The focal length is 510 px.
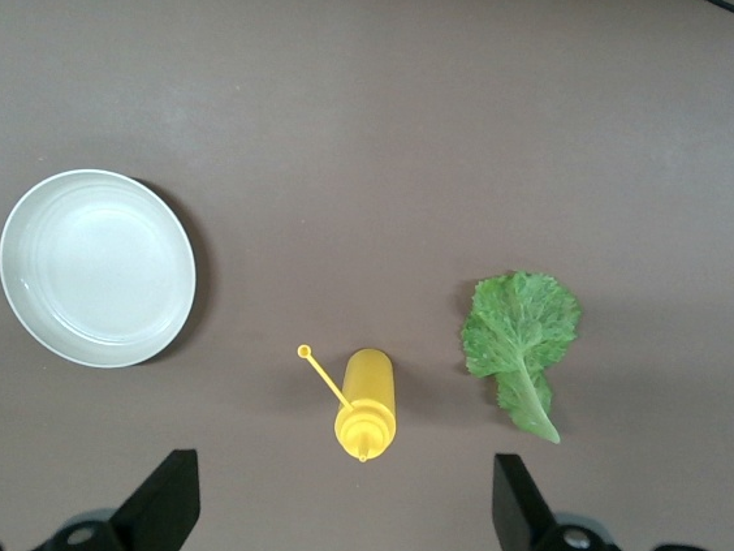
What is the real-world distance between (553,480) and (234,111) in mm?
507

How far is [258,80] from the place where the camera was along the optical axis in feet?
1.613

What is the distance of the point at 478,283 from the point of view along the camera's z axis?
1.663ft

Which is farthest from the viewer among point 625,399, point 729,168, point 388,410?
point 625,399

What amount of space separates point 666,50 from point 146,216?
526 mm

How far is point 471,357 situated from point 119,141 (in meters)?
0.418

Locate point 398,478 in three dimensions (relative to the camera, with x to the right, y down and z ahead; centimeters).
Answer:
(3.5, 22.3, 54.7)

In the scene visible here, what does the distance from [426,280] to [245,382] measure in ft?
0.727

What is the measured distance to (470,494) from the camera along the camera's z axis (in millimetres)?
544

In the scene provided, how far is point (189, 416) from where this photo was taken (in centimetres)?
55.3

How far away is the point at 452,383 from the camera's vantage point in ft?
1.725

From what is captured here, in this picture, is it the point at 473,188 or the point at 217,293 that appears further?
the point at 217,293

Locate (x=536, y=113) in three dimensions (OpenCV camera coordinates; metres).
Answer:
(0.163, -0.154, 0.477)

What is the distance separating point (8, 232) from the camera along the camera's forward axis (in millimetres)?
511

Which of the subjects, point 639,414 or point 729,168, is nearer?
point 729,168

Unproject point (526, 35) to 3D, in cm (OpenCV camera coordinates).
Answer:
(15.0, -22.5, 46.7)

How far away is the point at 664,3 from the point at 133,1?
0.500m

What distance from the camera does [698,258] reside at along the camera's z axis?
0.485m

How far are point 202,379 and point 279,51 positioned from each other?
345mm

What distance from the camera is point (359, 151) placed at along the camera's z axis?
495mm

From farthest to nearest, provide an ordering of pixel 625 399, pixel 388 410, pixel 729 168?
pixel 625 399 > pixel 729 168 > pixel 388 410

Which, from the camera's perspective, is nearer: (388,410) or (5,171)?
(388,410)

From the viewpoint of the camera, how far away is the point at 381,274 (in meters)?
0.512
